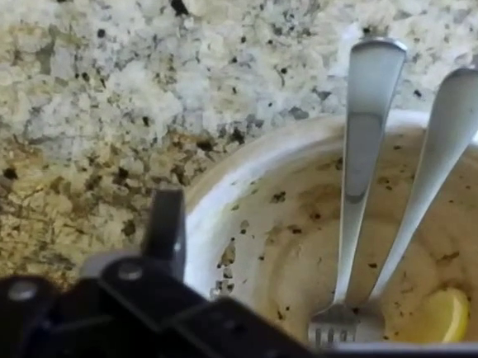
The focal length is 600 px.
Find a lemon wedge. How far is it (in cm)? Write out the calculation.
Location: (437, 322)
Edge pixels: (412, 315), (468, 315)
Size in the image = 468 − 412 = 56 px
Real size ≈ 2.8 cm
Depth = focal length × real size ÷ size in the image = 600 × 2.8 ÷ 56 = 30.0 cm
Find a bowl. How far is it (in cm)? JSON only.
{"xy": [265, 197], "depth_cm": 29.0}
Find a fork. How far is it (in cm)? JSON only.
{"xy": [379, 53], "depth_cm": 21.0}
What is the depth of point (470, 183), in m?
0.271
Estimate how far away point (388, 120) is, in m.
0.234
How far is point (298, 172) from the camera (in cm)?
28.0
